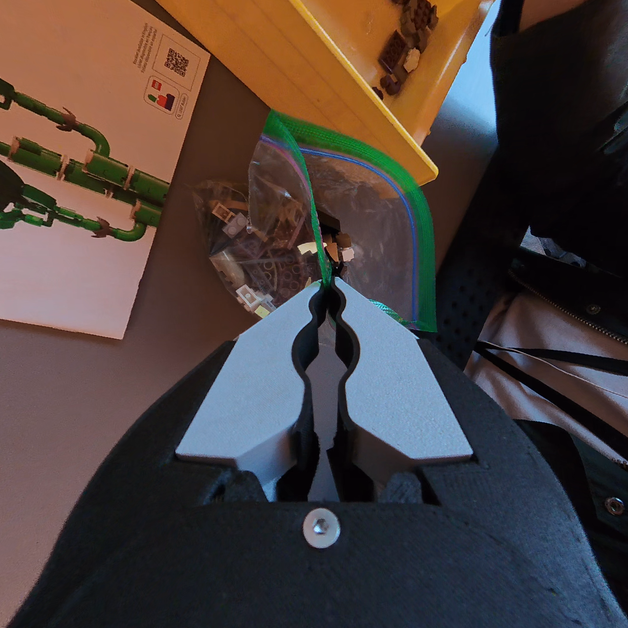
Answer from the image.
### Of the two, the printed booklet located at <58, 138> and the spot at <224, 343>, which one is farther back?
the printed booklet located at <58, 138>

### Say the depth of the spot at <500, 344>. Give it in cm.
roughly 38.5 cm

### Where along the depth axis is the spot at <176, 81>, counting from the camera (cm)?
roughly 20.4 cm

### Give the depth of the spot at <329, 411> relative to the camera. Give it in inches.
roughly 12.1 in

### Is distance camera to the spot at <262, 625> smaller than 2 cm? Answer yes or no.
no

